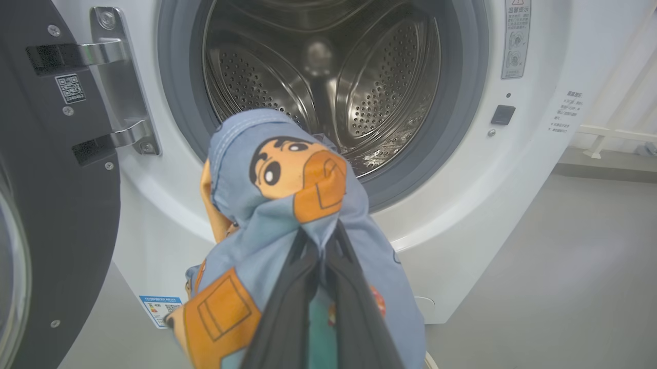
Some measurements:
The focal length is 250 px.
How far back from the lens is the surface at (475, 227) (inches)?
13.5 inches
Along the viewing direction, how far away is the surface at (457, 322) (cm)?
52.0 centimeters
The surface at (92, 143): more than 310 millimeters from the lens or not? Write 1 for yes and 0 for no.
0
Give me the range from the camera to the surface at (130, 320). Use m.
0.470 meters
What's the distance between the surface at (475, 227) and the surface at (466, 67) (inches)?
8.5 inches
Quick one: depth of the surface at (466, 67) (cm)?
24.2 centimeters
